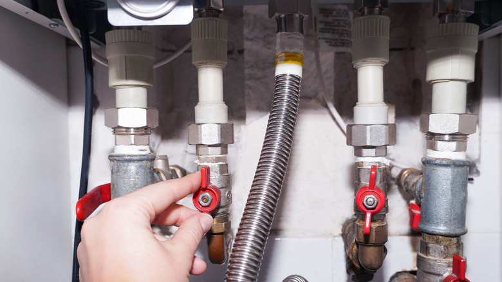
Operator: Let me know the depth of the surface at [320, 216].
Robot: about 15.8 inches
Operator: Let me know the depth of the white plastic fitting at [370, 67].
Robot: about 12.5 inches
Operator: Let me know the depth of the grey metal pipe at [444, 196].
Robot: about 12.0 inches
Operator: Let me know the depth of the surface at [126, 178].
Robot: about 12.2 inches
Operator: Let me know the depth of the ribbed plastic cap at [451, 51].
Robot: about 12.0 inches
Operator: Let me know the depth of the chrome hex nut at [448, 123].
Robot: about 12.2 inches
